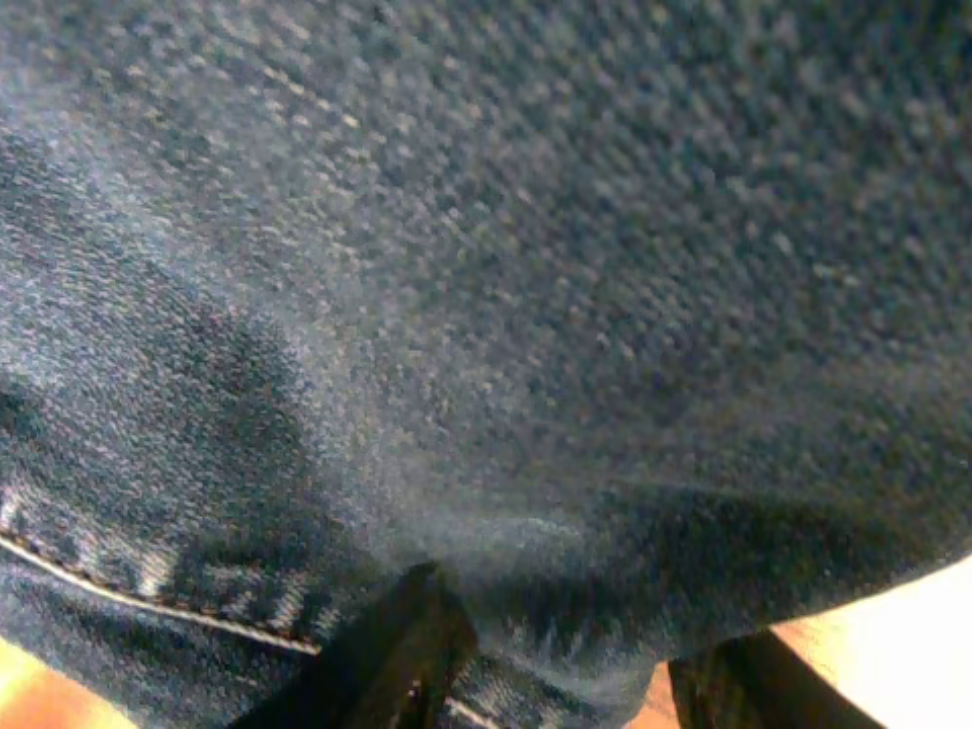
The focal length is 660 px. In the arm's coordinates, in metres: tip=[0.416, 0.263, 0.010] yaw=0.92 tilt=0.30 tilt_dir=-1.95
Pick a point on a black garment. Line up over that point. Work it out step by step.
Black garment: at (651, 306)
Spot straight below the gripper: (559, 593)
Error right in the picture ≈ 0.010 m
Error up in the picture ≈ 0.046 m
Picture right, in the arm's axes = (cos(yaw), sin(yaw)) = (cos(0.92), sin(0.92)) = (0.606, 0.796)
Picture up, in the arm's axes = (-sin(yaw), cos(yaw)) = (-0.796, 0.606)
Move = error right · picture right + error up · picture up = 0.010 · (0.606, 0.796) + 0.046 · (-0.796, 0.606) = (-0.031, 0.036) m
Target = tip + move = (0.416, 0.263) + (-0.031, 0.036) = (0.385, 0.299) m
Distance to move = √((-0.031)² + 0.036²) = 0.048 m
Lined up before moving (within 0.02 m)? 0.048 ≥ 0.02, so no
